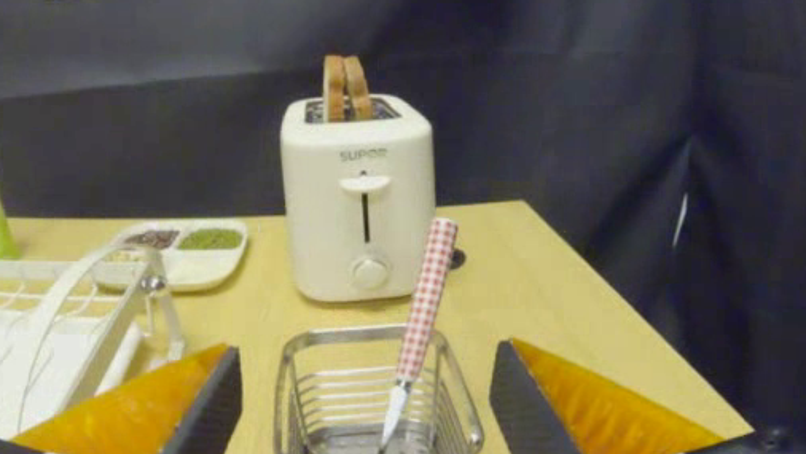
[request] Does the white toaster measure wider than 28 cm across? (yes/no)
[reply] No.
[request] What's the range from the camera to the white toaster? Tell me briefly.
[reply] Around 37.7 cm.
